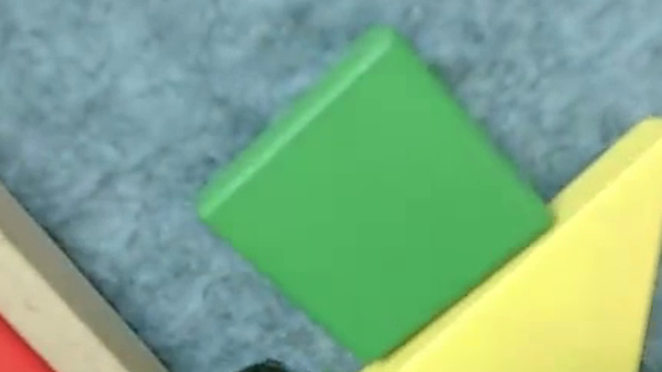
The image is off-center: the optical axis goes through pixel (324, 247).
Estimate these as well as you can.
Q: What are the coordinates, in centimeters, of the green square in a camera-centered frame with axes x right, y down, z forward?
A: 0.7, -0.7, 9.1
